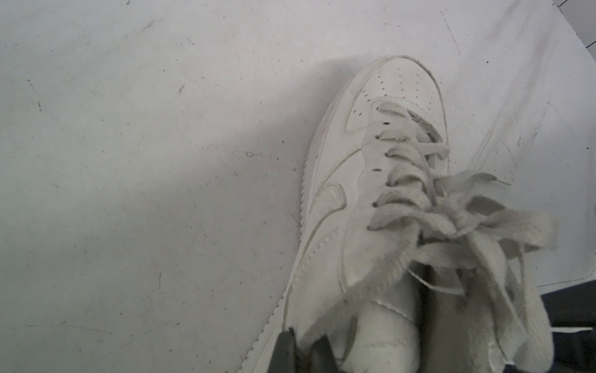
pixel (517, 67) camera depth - 36.5cm
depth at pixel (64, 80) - 17.1cm
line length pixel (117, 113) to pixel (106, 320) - 10.3cm
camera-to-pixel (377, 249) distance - 8.9cm
